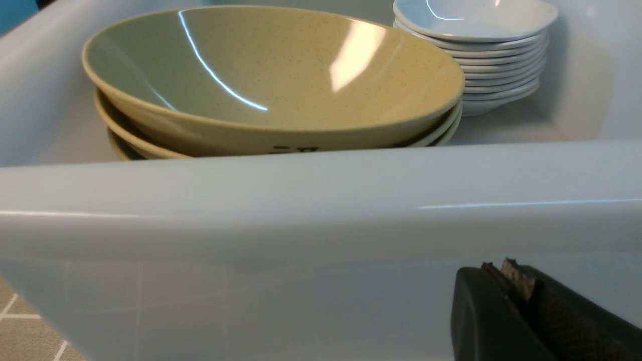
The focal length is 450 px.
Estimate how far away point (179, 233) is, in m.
0.128
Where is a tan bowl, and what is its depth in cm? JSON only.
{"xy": [237, 79], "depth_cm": 35.7}
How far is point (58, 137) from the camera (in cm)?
22.3
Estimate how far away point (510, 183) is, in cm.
13.1
